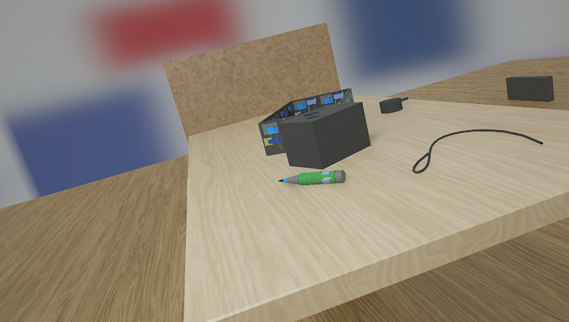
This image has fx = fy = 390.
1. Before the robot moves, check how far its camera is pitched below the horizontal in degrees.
14
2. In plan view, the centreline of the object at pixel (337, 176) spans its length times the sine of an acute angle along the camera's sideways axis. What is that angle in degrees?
58
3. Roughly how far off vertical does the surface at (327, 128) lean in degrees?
0
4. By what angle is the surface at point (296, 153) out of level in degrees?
90
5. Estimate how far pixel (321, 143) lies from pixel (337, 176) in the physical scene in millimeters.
99
